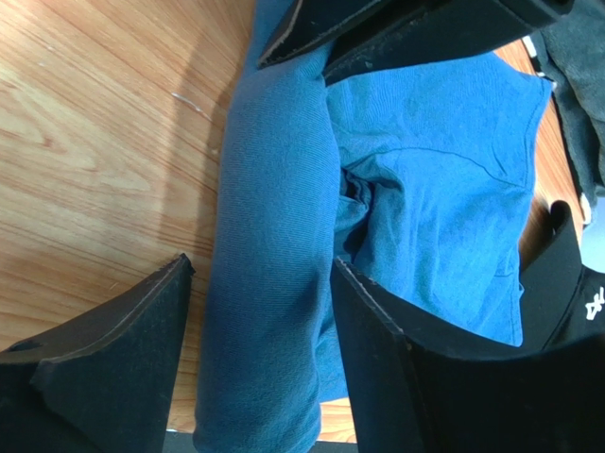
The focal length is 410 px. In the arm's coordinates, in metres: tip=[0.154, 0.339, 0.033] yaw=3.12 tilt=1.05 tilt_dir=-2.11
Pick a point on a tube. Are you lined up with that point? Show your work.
Tube: at (276, 283)
Going straight down, the gripper lands at: (260, 271)
Gap right in the picture ~ -0.004 m
Gap up in the picture ~ -0.002 m
Picture right, in the arm's axes = (cos(yaw), sin(yaw)) = (cos(3.12), sin(3.12)) = (-1.000, 0.022)
Picture up, in the arm's axes = (-sin(yaw), cos(yaw)) = (-0.022, -1.000)
Move = gap right * picture right + gap up * picture up = -0.004 * (-1.000, 0.022) + (-0.002) * (-0.022, -1.000) = (0.004, 0.002) m
New position = tip + move = (0.154, 0.339) + (0.004, 0.002) = (0.158, 0.341) m
Length of the move = sqrt(0.004**2 + 0.002**2) = 0.004 m
Lined up (within 0.02 m)? 0.004 < 0.02, so yes
